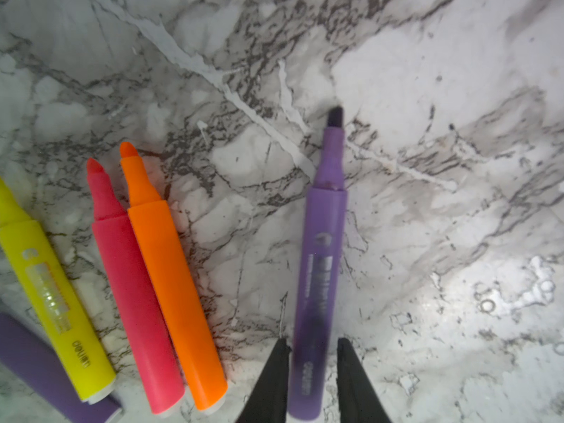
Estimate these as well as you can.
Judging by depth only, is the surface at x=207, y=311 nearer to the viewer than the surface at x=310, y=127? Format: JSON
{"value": false}

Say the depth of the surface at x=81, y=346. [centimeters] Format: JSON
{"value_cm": 14.2}

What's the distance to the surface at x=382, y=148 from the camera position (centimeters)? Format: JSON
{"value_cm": 8.5}

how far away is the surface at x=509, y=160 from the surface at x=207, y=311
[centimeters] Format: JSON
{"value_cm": 14.2}

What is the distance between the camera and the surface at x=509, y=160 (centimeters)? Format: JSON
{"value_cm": 7.3}

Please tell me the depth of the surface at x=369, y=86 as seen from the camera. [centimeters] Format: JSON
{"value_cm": 8.3}

